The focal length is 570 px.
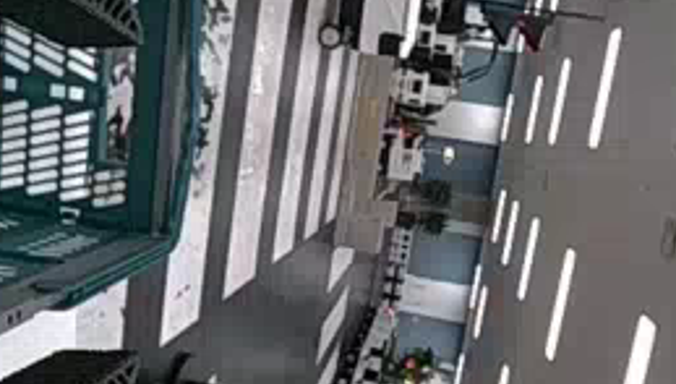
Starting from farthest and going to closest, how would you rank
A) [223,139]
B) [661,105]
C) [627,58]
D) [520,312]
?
[520,312] → [627,58] → [661,105] → [223,139]

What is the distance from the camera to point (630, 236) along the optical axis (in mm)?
4490

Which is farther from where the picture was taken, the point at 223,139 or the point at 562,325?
the point at 562,325

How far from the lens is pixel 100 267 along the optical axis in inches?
12.65

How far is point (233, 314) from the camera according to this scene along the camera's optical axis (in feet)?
11.386

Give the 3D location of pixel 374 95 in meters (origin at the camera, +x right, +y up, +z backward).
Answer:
(0.463, 1.220, -7.168)

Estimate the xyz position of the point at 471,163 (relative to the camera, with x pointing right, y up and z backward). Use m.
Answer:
(3.382, 0.729, -14.351)

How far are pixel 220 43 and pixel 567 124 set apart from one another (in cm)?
601.1

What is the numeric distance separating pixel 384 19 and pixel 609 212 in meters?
2.730

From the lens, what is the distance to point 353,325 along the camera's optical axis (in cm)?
1077.4

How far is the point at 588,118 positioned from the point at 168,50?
6.771m

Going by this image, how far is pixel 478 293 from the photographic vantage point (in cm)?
1309.8

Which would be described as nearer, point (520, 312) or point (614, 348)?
point (614, 348)

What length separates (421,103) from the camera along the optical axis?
9.350m

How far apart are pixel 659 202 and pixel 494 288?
744.8cm

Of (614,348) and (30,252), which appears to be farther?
(614,348)

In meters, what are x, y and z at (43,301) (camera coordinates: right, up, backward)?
(-0.146, -0.055, -0.281)

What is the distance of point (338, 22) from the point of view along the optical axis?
176.63 inches

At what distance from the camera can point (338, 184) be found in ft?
20.664

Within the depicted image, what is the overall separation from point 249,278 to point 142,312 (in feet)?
4.450

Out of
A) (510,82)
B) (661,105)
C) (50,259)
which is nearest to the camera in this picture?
(50,259)

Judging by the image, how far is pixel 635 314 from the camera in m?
4.088

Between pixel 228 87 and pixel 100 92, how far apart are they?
2467 millimetres
